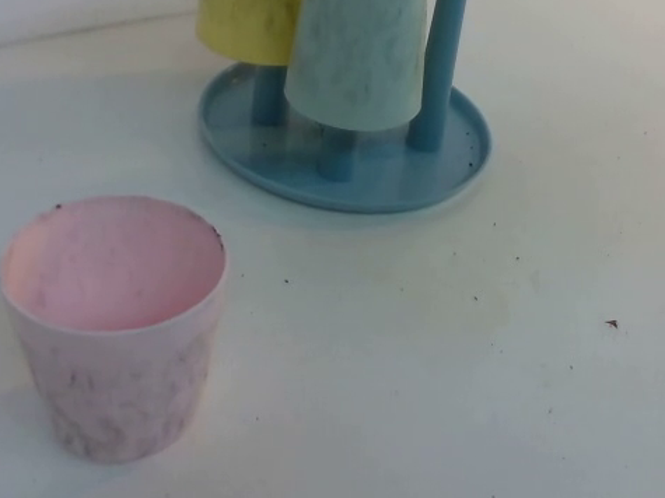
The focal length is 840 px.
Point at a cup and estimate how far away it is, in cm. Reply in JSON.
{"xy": [115, 280], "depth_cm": 33.7}
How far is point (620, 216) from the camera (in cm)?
50.4
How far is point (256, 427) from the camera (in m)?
0.350
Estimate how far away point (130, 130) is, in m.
0.489
